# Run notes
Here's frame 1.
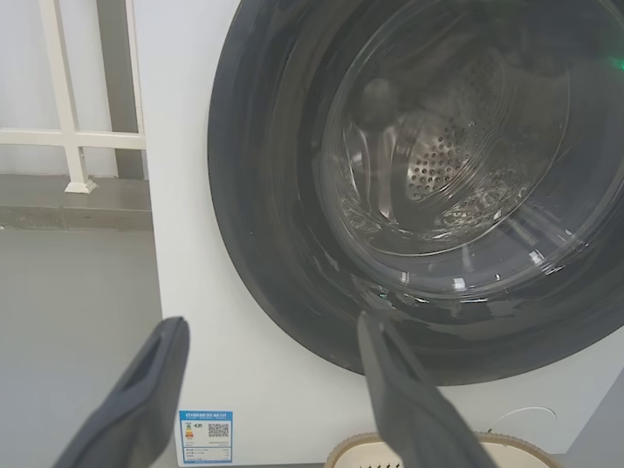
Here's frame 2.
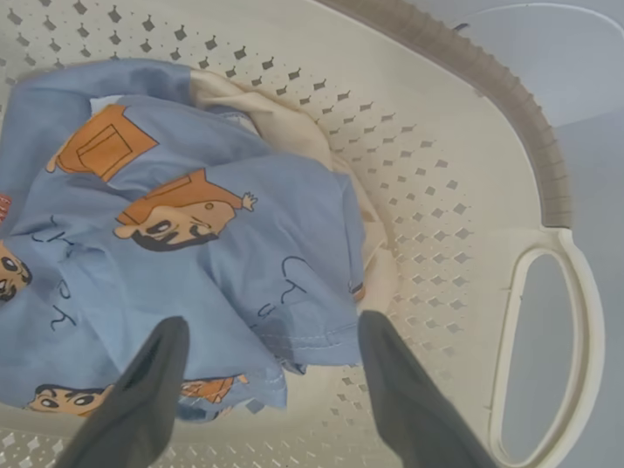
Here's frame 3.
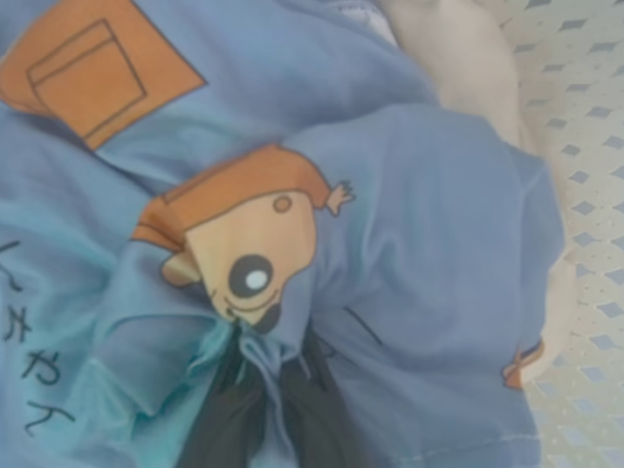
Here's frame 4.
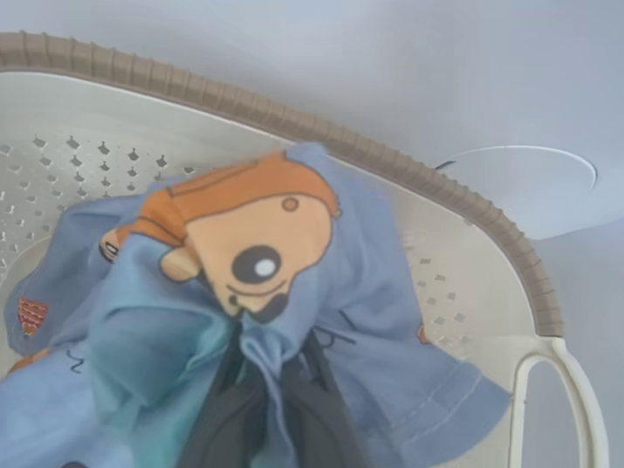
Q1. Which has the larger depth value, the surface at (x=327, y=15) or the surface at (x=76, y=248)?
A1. The surface at (x=76, y=248).

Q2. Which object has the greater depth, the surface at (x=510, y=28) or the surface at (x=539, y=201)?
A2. The surface at (x=539, y=201).

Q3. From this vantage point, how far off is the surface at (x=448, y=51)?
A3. 0.181 m.

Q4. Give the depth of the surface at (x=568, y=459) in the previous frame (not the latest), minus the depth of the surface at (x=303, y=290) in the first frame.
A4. -0.263 m.

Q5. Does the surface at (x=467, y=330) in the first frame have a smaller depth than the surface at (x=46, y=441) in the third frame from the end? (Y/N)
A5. N.

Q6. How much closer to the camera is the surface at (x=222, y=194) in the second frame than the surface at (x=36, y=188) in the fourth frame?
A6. 0.033 m.

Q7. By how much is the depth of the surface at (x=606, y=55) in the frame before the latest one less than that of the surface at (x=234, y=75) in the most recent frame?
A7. 0.095 m.

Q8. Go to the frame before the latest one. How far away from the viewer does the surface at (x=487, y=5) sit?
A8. 0.103 m.

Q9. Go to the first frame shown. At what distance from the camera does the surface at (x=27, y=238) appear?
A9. 0.990 m.

